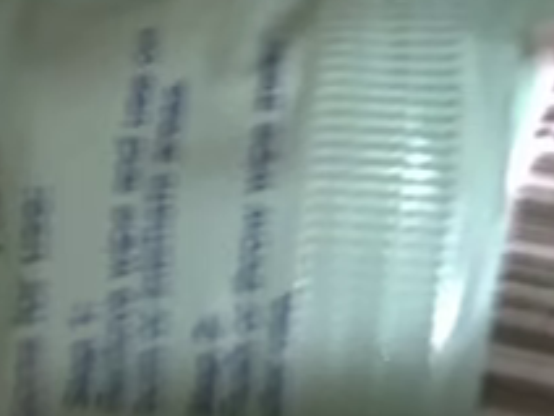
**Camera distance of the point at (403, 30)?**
6.1 cm.

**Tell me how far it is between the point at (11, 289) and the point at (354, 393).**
2.5 cm.

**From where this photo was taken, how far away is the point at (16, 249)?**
5.9 cm.

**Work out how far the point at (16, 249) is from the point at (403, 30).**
3.1 cm.

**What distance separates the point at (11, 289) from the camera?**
5.9 cm.

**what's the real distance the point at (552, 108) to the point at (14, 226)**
3.9 cm.

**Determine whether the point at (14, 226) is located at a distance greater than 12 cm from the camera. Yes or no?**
No.

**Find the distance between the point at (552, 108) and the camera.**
6.3 cm.

